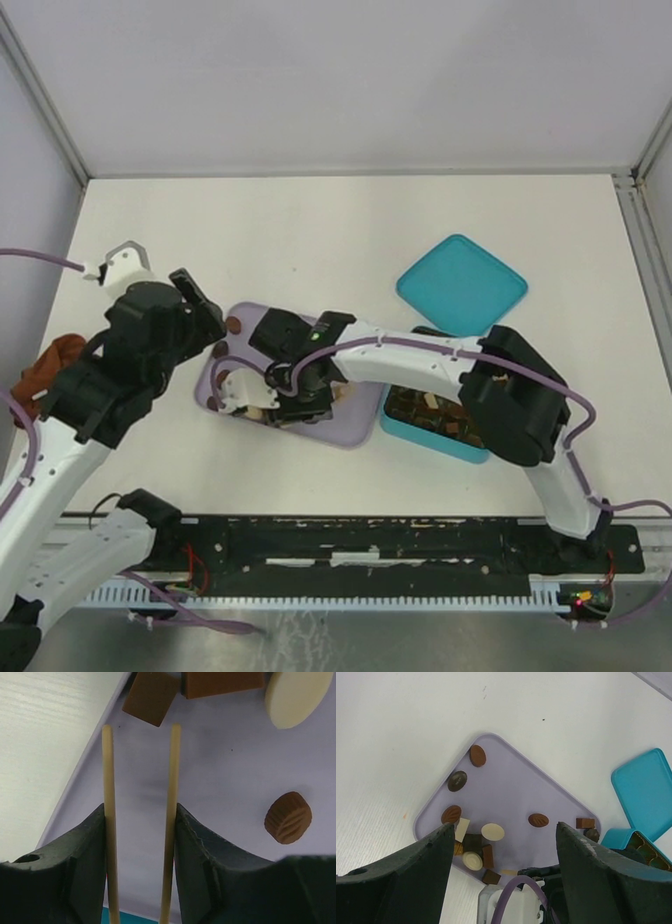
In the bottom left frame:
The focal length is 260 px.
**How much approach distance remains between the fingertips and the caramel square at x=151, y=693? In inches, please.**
About 1.1 inches along the axis.

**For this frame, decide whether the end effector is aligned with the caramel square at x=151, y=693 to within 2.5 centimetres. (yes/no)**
No

